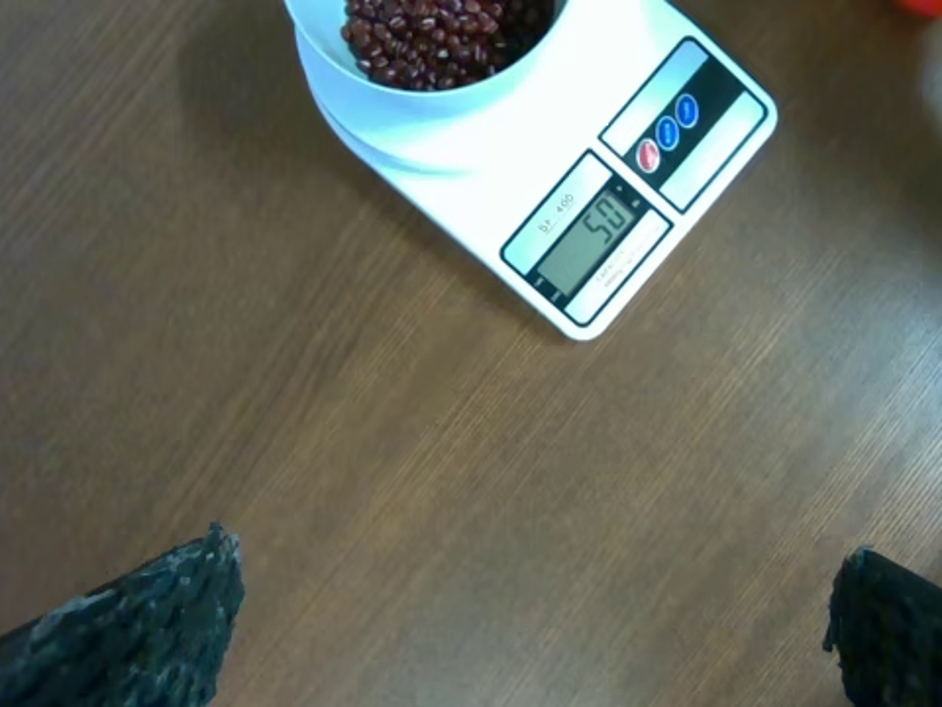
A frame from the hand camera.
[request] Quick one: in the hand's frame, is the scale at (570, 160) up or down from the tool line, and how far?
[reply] up 0.9 inches
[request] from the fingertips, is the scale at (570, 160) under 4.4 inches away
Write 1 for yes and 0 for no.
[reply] 0
